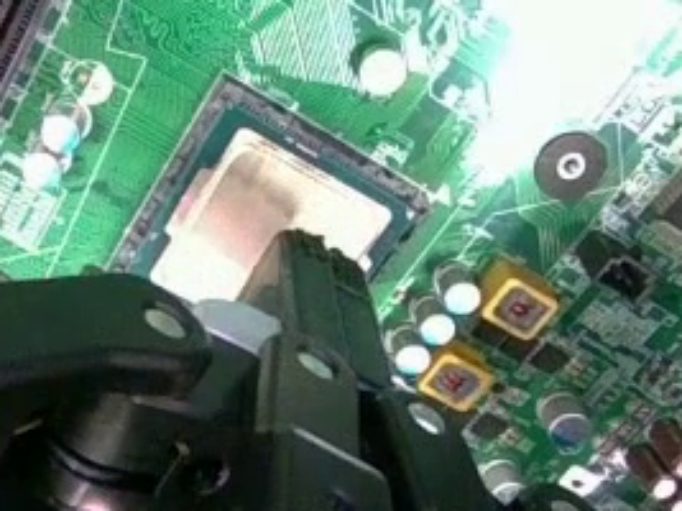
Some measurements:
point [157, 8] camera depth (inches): 6
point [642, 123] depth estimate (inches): 7
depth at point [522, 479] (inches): 8
